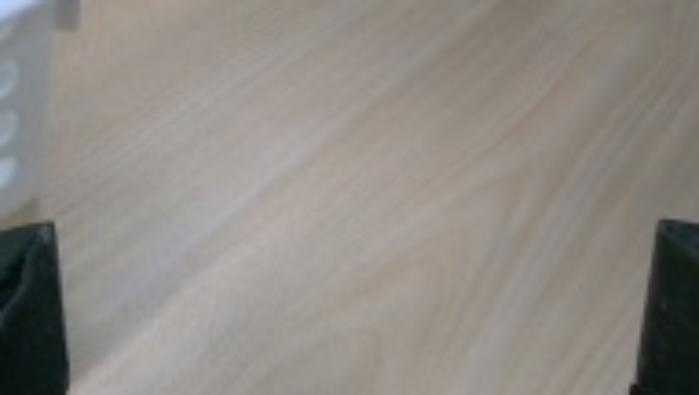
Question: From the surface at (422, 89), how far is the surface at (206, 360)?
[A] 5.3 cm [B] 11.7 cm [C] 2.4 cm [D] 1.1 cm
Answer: B

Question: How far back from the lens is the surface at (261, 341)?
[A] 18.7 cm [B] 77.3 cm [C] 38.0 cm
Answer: A

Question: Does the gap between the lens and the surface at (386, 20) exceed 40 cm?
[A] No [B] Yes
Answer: A

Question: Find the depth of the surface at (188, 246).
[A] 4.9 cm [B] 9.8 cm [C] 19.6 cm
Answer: C

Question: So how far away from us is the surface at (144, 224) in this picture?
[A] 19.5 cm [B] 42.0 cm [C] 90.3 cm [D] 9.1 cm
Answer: A

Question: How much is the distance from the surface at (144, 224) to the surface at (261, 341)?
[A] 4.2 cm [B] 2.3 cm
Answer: A

